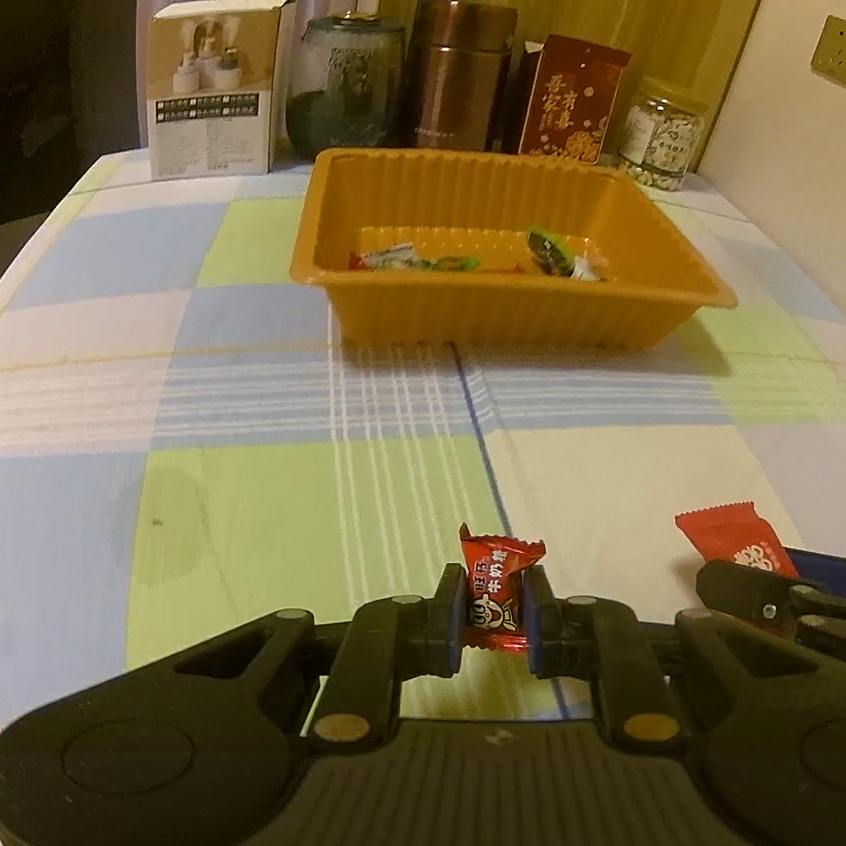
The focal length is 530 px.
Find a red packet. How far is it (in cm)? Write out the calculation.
Position in the image: (497, 561)
Endpoints: (481, 647), (503, 536)
Span in the image = sqrt((503 - 481)**2 + (647 - 536)**2) = 113 px
Real span ~ 3.3 cm
Depth = focal length * real span / span in the image = 530 * 3.3 / 113 = 15.5 cm
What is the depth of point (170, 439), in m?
0.236
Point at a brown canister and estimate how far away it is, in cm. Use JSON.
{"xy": [458, 62], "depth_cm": 43.8}
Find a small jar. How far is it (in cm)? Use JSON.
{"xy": [662, 122], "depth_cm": 54.2}
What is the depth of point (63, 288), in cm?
28.9
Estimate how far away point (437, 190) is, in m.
0.402
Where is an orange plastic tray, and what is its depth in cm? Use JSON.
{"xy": [449, 202], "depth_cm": 41.1}
